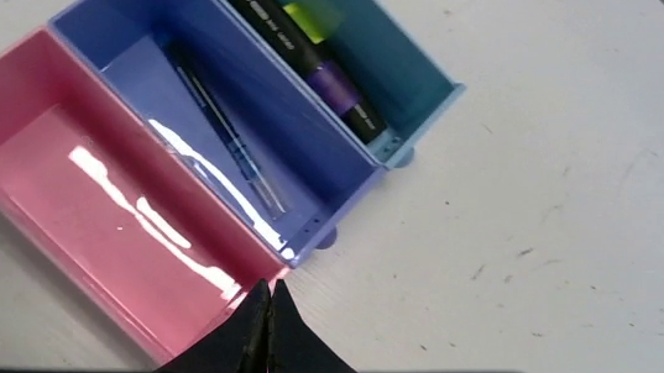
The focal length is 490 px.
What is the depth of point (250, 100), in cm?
30.3
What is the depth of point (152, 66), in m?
0.31
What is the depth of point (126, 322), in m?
0.25
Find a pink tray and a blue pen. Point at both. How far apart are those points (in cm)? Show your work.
Pink tray: pixel (38, 134), depth ≈ 28.3 cm
Blue pen: pixel (220, 124), depth ≈ 30.4 cm
Offset in the image plane ≈ 10.5 cm
Depth offset = 30.4 - 28.3 = 2.1 cm
Straight-line distance = sqrt(offset in the image plane^2 + depth offset^2) = sqrt(10.5^2 + 2.1^2) = 10.7 cm
